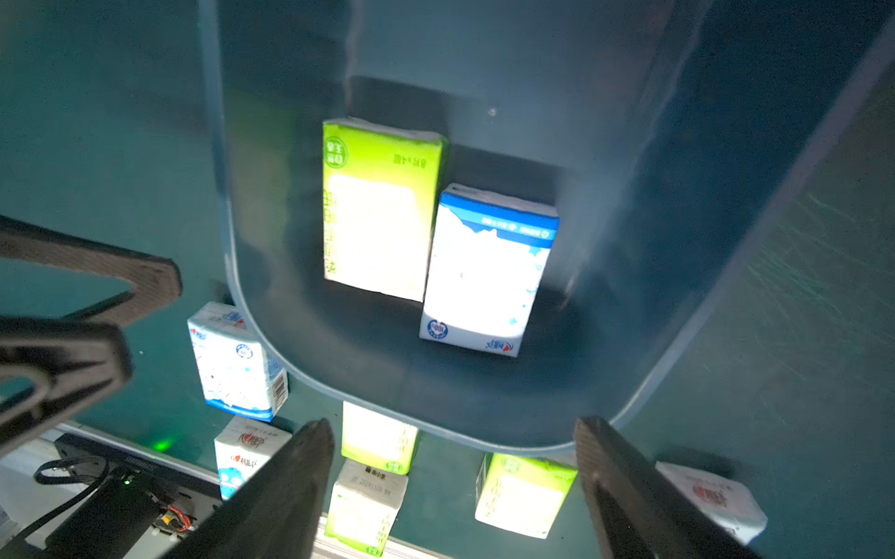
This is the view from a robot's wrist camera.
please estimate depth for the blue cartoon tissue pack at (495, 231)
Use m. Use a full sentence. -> The distance between the lens and the blue cartoon tissue pack at (495, 231) is 0.138m.
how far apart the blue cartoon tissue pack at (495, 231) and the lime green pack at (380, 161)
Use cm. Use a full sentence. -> The distance of the blue cartoon tissue pack at (495, 231) from the lime green pack at (380, 161) is about 5.7cm.
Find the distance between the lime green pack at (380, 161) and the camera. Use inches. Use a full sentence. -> Seen from the camera, the lime green pack at (380, 161) lies at a depth of 5.3in.
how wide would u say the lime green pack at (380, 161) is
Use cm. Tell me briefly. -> The lime green pack at (380, 161) is roughly 5.1cm across.
